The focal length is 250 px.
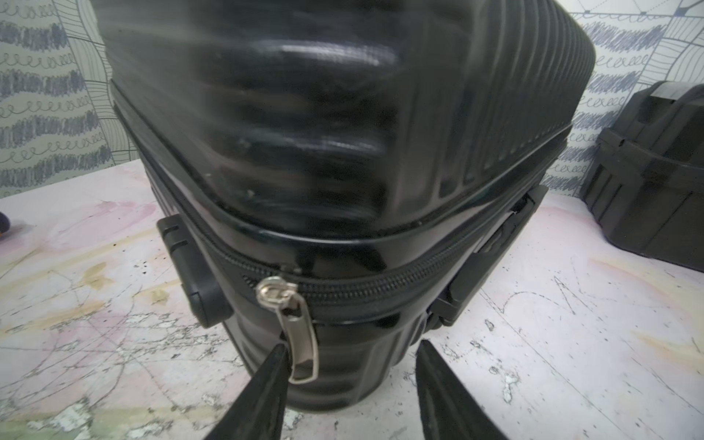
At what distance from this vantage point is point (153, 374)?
166 millimetres

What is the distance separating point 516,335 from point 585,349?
5.5 cm

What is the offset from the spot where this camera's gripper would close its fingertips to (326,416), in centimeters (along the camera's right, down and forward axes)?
(-1.4, 6.6, 5.8)

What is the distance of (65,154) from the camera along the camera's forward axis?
401 mm

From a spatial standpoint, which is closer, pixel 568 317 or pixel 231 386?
pixel 231 386

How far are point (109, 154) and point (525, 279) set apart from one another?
68.1 centimetres

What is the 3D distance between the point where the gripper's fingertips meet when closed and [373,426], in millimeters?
91

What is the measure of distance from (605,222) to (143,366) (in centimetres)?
55.2

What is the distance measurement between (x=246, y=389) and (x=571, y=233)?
45.0cm

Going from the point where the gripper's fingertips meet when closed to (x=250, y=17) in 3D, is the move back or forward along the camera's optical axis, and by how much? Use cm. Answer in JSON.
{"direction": "back", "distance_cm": 4.5}

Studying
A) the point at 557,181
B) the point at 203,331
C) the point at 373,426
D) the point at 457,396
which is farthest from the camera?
the point at 557,181

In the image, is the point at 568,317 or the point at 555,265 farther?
the point at 555,265

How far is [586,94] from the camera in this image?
423 millimetres

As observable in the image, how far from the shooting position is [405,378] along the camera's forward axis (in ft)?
0.577

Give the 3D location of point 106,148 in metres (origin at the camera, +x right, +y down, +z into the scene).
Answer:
(-0.439, -0.112, 0.447)

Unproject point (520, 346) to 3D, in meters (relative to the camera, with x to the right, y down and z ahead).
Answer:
(0.142, 0.101, 0.203)

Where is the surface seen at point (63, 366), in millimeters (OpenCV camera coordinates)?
(-191, 95, 166)

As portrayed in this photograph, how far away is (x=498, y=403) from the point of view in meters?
0.167

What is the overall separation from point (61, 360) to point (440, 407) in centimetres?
24.7

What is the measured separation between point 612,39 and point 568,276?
14.90 inches

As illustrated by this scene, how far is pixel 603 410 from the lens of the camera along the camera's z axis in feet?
0.554

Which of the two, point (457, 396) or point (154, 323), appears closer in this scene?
point (457, 396)

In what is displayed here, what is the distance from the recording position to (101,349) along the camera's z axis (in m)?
0.176

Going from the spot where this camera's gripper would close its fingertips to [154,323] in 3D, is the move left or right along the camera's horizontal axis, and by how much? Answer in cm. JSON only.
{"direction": "left", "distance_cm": 15.4}

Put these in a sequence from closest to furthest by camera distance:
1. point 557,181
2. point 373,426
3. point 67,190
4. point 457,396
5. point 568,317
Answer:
point 457,396, point 373,426, point 568,317, point 67,190, point 557,181

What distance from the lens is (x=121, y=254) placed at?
25.3cm

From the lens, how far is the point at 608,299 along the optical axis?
254 mm
